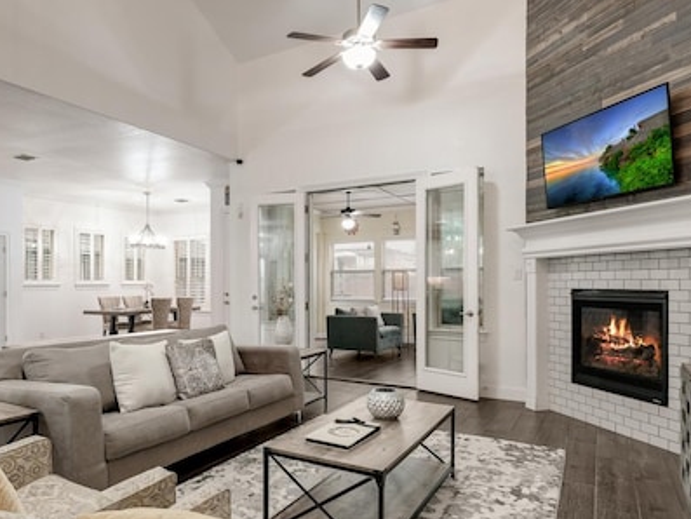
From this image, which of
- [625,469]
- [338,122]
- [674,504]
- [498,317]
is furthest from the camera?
[338,122]

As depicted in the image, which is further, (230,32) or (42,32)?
(230,32)

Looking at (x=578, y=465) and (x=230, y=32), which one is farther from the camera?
(x=230, y=32)

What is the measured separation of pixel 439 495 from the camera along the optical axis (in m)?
2.74

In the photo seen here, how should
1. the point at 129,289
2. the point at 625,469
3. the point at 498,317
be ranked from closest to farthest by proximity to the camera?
1. the point at 625,469
2. the point at 498,317
3. the point at 129,289

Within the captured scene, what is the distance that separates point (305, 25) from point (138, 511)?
5.98 m

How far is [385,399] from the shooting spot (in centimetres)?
264

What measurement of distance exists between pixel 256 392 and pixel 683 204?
303 centimetres

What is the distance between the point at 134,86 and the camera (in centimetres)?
497

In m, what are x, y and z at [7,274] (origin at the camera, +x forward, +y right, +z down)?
(7.54, -5.24, 0.23)

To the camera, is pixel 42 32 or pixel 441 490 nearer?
pixel 441 490

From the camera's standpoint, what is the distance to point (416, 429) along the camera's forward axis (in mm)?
2519

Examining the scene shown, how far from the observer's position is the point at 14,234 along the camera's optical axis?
771 centimetres

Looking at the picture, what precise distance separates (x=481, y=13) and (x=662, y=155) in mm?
2589

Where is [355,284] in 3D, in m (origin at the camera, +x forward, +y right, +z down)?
(10.67, 0.19, 0.54)

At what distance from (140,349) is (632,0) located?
14.1ft

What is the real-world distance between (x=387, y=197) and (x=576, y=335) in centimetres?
468

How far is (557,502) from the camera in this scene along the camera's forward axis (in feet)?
8.83

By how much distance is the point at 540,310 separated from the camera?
15.3 feet

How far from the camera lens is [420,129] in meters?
5.56

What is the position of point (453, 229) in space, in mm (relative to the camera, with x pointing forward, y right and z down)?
(5317, 1091, -303)

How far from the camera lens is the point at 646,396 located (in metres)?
3.71

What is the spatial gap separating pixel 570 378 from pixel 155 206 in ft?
27.9
